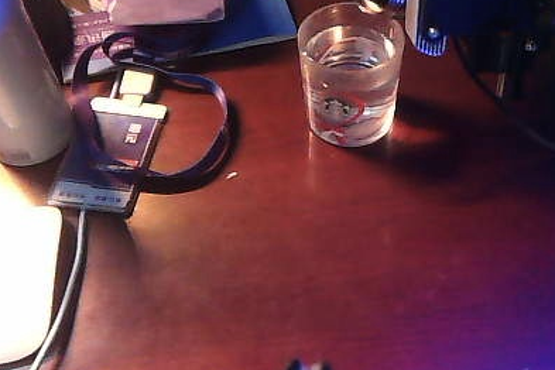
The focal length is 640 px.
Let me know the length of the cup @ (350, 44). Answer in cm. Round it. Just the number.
11
